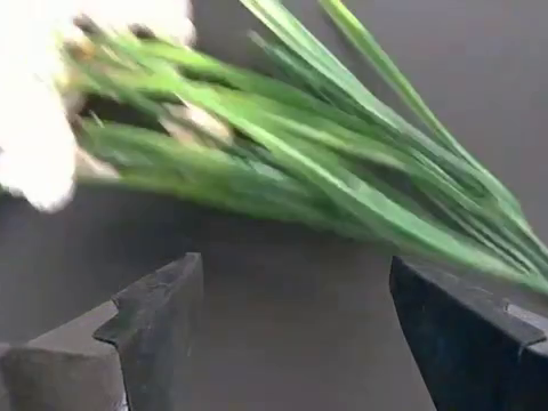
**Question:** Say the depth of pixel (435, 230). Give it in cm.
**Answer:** around 12.7 centimetres

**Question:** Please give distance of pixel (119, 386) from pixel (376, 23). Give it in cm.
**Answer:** around 11.9 centimetres

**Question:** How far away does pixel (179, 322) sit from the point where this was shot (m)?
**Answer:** around 0.084 metres

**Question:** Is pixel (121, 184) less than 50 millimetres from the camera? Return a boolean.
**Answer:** false

